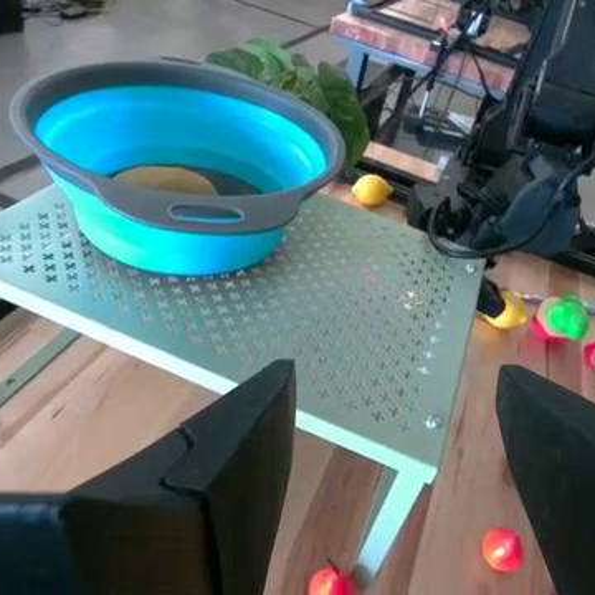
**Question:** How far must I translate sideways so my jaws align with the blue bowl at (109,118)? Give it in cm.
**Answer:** left 18.2 centimetres

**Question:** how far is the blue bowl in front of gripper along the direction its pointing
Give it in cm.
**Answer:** approximately 30.7 centimetres

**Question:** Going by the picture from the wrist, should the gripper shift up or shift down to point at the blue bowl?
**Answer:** up

